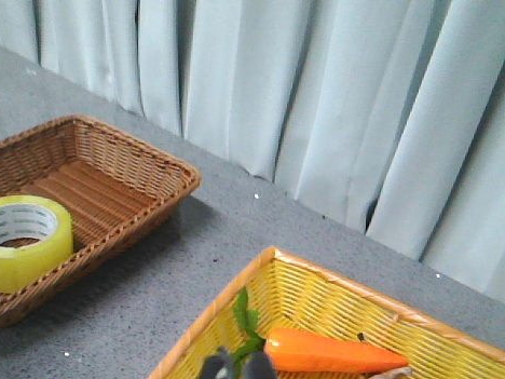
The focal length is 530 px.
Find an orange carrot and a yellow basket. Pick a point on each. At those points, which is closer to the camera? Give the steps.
Orange carrot: at (295, 350), depth ≈ 49.7 cm
Yellow basket: at (295, 294), depth ≈ 56.6 cm
Compare the depths: 49.7 < 56.6
Closer: orange carrot
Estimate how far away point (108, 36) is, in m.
0.841
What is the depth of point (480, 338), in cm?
59.9
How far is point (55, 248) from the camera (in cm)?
54.3
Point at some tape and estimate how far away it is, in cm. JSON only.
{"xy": [21, 216], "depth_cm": 59.1}
